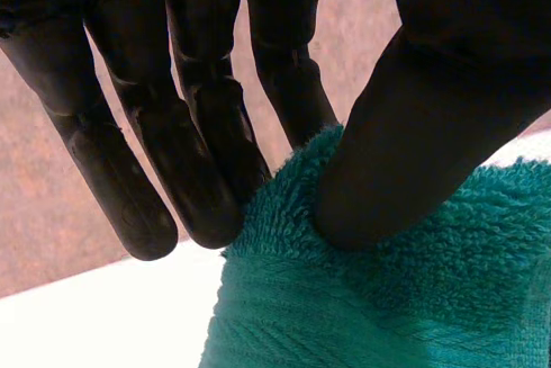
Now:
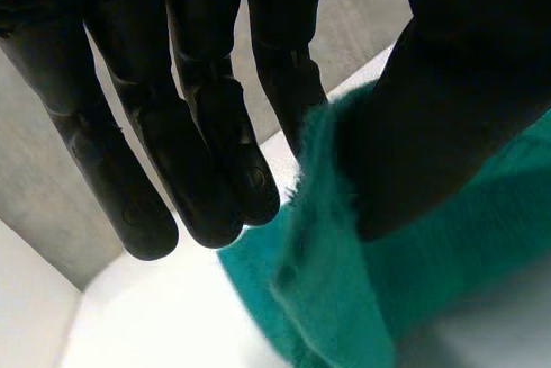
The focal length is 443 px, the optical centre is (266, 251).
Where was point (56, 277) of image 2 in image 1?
out of view
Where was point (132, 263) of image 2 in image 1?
out of view
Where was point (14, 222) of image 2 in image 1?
out of view
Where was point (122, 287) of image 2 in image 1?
out of view
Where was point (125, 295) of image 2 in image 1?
out of view
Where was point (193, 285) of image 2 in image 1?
out of view
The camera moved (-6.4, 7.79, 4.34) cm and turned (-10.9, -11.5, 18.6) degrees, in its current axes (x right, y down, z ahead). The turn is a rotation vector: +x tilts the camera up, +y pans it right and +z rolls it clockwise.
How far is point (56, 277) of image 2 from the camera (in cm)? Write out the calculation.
Same point in image 1: out of view, so can't triangulate
Depth by eye ≈ 65.2 cm
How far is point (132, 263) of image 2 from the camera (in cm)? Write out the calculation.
Same point in image 1: out of view, so can't triangulate
Depth by eye ≈ 62.4 cm
